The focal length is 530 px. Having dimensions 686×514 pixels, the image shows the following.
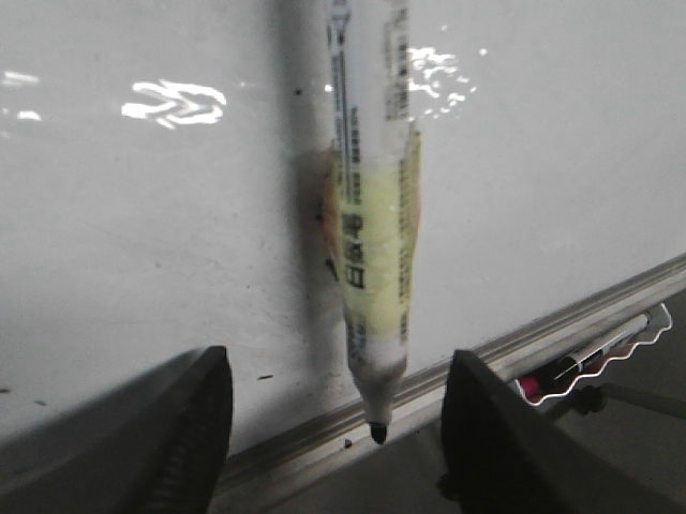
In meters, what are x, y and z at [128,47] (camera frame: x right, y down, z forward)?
(-0.038, -0.033, 0.094)

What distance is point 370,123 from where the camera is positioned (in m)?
0.095

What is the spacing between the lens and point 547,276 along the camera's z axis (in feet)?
0.651

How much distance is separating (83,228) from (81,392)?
3.4cm

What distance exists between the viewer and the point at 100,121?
3.74 inches

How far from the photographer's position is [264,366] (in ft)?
0.430

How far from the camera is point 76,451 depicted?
0.362 feet

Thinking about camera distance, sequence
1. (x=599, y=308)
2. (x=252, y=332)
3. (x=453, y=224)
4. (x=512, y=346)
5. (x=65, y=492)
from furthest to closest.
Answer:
(x=599, y=308) > (x=512, y=346) > (x=453, y=224) > (x=252, y=332) > (x=65, y=492)

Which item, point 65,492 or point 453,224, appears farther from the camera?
point 453,224

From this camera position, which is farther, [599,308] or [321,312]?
[599,308]

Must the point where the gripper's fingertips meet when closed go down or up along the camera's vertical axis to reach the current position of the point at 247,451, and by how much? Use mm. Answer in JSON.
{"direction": "down", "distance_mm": 22}

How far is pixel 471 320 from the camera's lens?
0.574ft

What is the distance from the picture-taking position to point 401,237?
10.7 centimetres

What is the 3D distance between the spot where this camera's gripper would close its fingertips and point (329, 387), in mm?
31

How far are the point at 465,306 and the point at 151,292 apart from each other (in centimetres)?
10.0

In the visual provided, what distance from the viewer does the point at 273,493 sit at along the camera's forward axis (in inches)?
5.62

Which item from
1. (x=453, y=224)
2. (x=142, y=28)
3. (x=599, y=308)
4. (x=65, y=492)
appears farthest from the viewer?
(x=599, y=308)

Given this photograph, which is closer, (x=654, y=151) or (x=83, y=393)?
(x=83, y=393)

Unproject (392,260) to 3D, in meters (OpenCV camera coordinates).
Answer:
(0.010, 0.005, 0.108)

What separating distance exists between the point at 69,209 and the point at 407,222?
0.064 m

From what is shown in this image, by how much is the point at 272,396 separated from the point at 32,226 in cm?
7.0

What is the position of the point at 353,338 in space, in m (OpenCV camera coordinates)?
(0.002, 0.023, 0.118)

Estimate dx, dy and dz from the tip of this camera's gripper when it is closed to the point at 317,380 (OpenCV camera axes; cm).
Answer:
(-0.7, 0.6, 2.6)

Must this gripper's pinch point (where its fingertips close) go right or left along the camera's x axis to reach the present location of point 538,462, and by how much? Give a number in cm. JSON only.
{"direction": "right", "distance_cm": 2.7}

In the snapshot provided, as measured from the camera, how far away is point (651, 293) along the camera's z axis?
0.252 metres

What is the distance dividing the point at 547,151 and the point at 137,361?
0.444ft

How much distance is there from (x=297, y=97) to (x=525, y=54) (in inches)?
2.91
